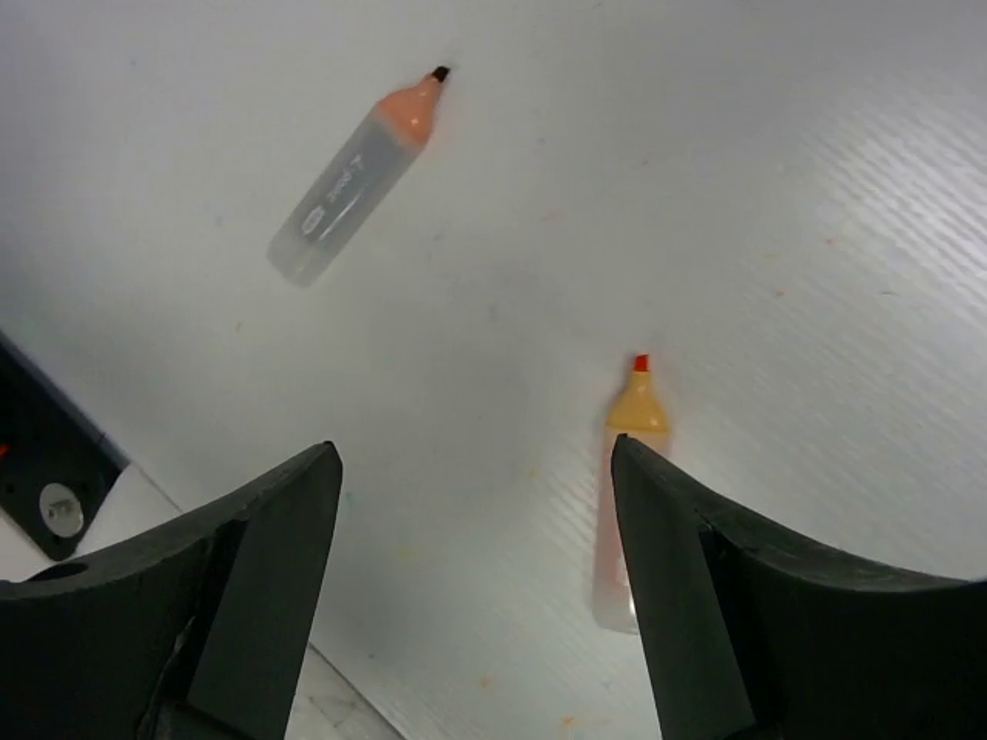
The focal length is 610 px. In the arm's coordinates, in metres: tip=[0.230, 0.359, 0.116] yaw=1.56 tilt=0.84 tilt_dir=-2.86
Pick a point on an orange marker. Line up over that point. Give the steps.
Orange marker: pixel (392, 134)
Where the gripper would land: (553, 408)
Offset right in the picture ≈ -0.060 m
Offset up in the picture ≈ 0.104 m
Picture right, in the arm's axes = (cos(yaw), sin(yaw)) = (cos(1.56), sin(1.56)) = (0.011, 1.000)
Picture up, in the arm's axes = (-sin(yaw), cos(yaw)) = (-1.000, 0.011)
Move = offset right × picture right + offset up × picture up = -0.060 × (0.011, 1.000) + 0.104 × (-1.000, 0.011) = (-0.105, -0.059) m
New position = tip + move = (0.230, 0.359) + (-0.105, -0.059) = (0.125, 0.300) m
Length of the move = √((-0.105)² + (-0.059)²) = 0.120 m
Already lined up (within 0.02 m)? 0.120 ≥ 0.02, so no
